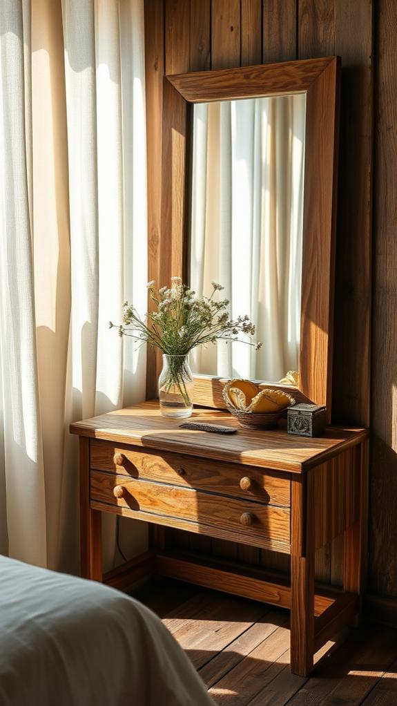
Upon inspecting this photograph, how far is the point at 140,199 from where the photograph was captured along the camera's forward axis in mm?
3006

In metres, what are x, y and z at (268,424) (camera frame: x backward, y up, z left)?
(-2.58, -0.24, -0.23)

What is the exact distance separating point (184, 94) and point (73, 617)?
206 cm

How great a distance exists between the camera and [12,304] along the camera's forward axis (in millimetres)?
2393

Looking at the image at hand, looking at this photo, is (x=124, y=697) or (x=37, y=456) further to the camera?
(x=37, y=456)

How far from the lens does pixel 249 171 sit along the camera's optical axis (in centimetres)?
273

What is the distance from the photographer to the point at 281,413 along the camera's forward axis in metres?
2.59

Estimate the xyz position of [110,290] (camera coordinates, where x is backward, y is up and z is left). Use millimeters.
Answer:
(-2859, 231, 325)

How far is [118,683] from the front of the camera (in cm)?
140

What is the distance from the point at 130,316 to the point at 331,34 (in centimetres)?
118

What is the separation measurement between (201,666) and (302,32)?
7.02 ft

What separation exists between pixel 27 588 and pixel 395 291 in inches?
64.6

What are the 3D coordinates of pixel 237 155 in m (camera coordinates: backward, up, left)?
(-2.75, 0.70, -0.14)

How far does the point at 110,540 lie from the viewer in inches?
117

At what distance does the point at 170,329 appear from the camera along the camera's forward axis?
2.71 meters

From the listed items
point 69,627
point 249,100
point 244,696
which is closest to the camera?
point 69,627

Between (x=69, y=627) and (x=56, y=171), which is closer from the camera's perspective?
(x=69, y=627)

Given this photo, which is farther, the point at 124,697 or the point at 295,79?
the point at 295,79

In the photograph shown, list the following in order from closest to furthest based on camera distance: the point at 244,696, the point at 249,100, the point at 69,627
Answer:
the point at 69,627, the point at 244,696, the point at 249,100

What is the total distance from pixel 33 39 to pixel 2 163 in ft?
1.54

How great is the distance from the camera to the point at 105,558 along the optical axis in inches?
117

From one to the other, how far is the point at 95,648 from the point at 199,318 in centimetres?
149

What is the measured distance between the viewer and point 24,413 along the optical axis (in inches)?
96.0
